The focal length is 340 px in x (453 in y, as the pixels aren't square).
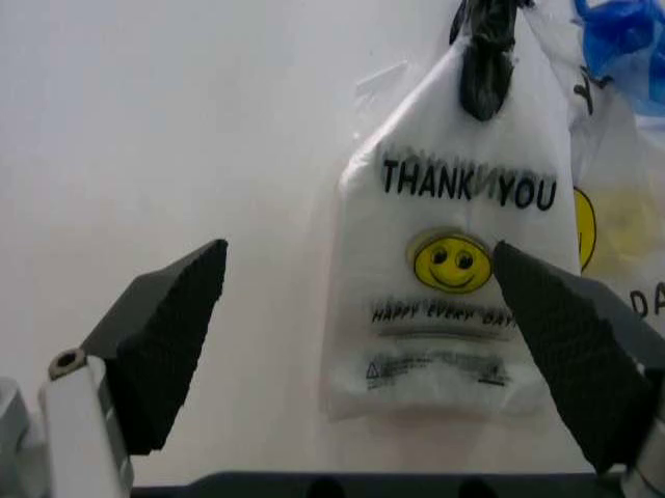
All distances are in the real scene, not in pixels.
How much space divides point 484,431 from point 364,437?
0.213 m

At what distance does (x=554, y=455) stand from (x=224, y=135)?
0.698 m

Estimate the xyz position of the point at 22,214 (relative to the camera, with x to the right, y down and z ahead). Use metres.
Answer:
(-0.384, -0.033, 0.413)

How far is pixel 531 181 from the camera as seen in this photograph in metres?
0.438

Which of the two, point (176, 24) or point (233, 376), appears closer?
point (176, 24)

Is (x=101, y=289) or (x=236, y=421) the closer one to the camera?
(x=101, y=289)

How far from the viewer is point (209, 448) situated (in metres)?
0.518

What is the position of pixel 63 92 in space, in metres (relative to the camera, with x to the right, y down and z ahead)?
(-0.311, -0.136, 0.387)

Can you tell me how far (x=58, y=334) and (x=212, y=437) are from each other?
237 mm

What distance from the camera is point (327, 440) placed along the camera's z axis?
54.0 cm

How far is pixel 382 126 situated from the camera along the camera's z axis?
39.7cm

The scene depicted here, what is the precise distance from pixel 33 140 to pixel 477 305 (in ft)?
1.926

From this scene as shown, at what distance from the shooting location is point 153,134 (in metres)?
0.407

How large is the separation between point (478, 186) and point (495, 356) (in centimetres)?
19.4

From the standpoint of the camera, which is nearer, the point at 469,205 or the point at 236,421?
the point at 469,205

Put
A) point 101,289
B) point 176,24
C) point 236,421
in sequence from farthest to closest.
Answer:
point 236,421 → point 101,289 → point 176,24

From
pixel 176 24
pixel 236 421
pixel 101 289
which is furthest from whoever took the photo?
pixel 236 421

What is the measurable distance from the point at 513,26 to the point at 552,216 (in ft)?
0.627

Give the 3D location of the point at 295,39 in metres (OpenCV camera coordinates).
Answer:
(-0.043, -0.188, 0.401)

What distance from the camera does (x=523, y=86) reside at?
42.2cm

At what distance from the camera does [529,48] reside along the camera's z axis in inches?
17.09

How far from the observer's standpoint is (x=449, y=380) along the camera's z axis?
0.490m

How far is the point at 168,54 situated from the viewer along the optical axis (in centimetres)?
38.9
